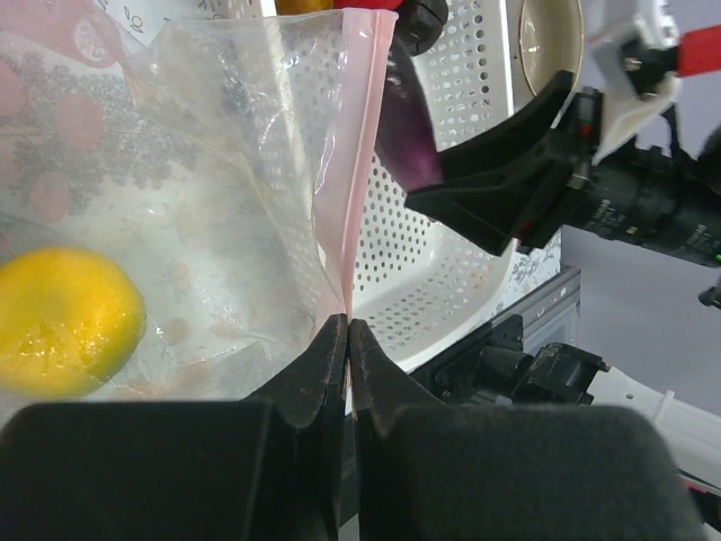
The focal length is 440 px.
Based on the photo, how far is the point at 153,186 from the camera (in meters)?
0.295

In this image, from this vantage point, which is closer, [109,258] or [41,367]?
[41,367]

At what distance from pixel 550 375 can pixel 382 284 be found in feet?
0.728

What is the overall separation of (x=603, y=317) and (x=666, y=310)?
9.7cm

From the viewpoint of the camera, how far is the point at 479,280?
44.8 cm

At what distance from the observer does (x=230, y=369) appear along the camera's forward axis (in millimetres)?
355

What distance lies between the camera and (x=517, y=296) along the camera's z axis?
2.105 ft

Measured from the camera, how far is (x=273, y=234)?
361 millimetres

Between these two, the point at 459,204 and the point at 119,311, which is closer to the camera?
the point at 119,311

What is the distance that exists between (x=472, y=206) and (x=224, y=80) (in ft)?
0.646

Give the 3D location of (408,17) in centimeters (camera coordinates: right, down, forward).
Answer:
(4.6, -20.8, 35.5)

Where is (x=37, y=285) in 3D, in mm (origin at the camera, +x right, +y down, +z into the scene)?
(-142, 5, 198)

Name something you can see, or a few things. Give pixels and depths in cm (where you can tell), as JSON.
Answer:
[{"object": "yellow fruit", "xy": [62, 321], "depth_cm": 19.9}, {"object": "pink zipper", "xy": [357, 168]}]

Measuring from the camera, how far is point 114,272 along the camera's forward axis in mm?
222

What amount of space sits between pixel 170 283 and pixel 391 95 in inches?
7.74

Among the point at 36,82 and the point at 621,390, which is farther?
the point at 621,390

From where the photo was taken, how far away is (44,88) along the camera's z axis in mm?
249

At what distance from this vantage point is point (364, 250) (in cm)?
42.3
